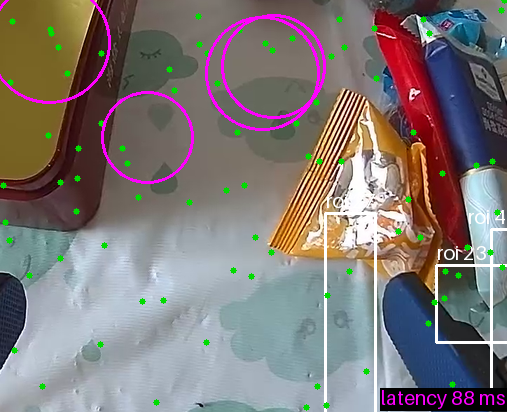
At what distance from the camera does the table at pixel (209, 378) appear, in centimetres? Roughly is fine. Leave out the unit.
16
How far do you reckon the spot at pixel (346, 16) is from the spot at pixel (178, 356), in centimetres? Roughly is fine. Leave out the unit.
19
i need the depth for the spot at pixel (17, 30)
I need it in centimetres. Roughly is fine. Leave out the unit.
19
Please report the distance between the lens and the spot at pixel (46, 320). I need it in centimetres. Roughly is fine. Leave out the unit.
15
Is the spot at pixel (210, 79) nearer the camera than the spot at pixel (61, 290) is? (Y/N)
N
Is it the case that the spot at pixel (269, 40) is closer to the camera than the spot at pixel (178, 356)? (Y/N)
N
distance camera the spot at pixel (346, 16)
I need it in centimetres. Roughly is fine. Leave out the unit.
22
